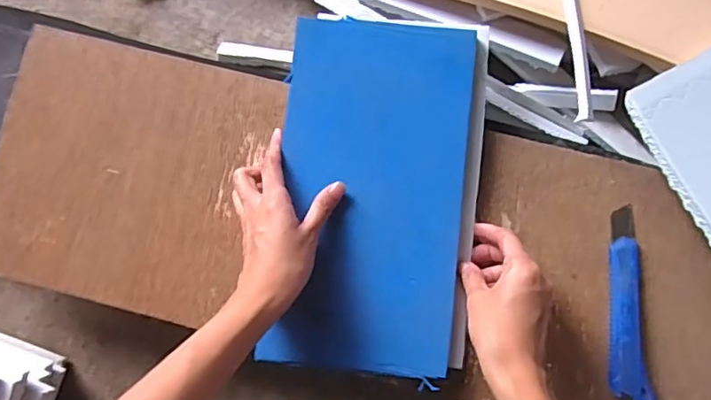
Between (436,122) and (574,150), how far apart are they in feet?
0.396

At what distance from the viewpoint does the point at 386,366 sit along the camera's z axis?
452mm

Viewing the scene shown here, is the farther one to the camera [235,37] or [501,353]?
[235,37]

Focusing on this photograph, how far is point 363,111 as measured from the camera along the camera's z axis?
0.472 metres

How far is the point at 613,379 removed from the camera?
0.443m

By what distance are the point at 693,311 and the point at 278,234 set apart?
337mm

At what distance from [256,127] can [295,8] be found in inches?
6.27

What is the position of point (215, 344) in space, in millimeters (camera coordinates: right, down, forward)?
(-87, 90, 358)

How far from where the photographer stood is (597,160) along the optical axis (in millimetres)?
476

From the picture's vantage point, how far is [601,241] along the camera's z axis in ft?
1.536

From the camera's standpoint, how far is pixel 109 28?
603mm

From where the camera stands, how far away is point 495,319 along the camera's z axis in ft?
1.281

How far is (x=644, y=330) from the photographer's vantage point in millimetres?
459

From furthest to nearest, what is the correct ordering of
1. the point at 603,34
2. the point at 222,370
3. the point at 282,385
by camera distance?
the point at 282,385
the point at 603,34
the point at 222,370

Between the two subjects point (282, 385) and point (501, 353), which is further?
point (282, 385)

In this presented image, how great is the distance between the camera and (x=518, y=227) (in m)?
0.482

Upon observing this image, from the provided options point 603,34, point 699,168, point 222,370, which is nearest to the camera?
point 222,370

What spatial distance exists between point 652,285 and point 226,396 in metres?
0.397

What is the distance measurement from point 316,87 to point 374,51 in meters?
0.057

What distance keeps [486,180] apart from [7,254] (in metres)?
0.427

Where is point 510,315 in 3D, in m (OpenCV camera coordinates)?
(0.105, 0.078, 0.386)

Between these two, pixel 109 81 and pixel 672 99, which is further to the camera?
pixel 109 81

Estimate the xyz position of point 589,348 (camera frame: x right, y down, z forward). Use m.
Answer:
(0.191, 0.121, 0.461)
